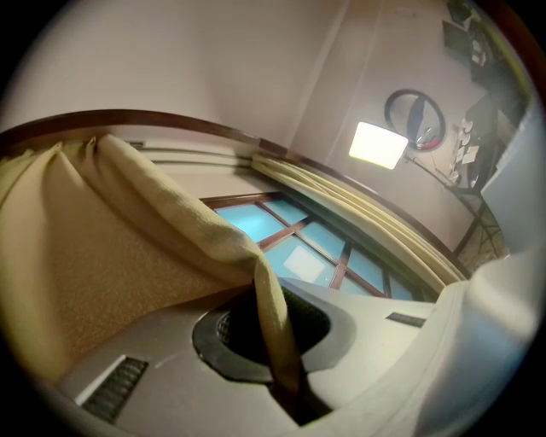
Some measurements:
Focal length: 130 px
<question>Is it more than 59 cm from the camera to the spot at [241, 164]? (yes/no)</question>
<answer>yes</answer>
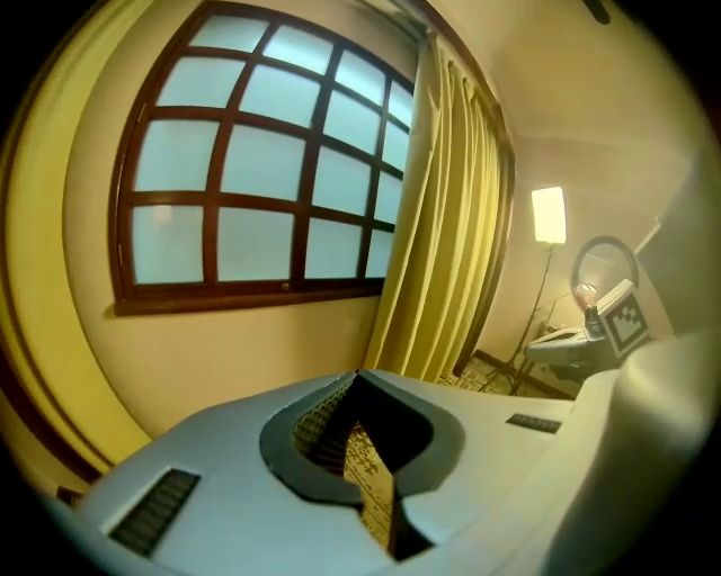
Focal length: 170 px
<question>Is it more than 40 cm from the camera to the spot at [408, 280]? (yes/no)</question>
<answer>yes</answer>
